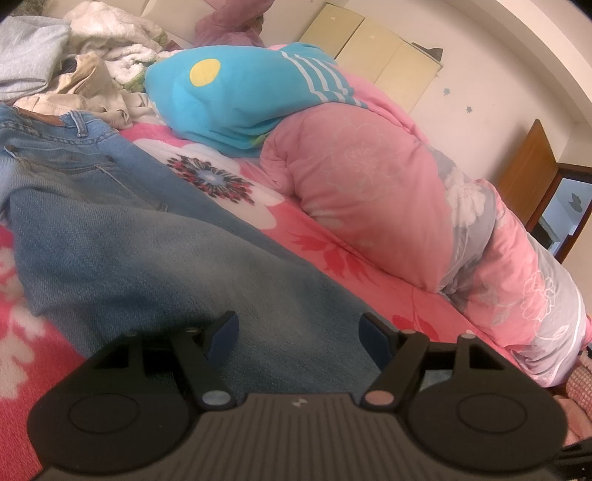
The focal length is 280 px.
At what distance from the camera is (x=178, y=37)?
2.305 ft

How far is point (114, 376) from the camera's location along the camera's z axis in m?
0.060

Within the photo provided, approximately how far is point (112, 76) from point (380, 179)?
60.9cm

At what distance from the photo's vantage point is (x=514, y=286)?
0.419 m

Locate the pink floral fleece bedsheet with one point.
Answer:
(22, 333)

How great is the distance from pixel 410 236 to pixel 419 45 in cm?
202.7

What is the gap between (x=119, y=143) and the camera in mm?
231

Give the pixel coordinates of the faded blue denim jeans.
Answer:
(122, 236)

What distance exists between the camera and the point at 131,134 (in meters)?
0.332

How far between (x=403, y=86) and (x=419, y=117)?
0.422 m

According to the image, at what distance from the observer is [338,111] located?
1.220ft

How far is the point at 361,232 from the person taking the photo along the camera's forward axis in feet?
1.347

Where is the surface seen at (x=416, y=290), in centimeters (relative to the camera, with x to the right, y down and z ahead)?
(21.1, 6.6, 45.8)

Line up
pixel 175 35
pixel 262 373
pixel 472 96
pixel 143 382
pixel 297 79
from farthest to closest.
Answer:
pixel 472 96, pixel 175 35, pixel 297 79, pixel 262 373, pixel 143 382

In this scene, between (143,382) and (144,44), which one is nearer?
(143,382)

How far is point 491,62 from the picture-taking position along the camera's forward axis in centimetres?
160.5

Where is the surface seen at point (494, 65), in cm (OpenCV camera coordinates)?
(183.3, -175.0, 160.3)

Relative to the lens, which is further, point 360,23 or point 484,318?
point 360,23

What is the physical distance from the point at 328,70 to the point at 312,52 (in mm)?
369
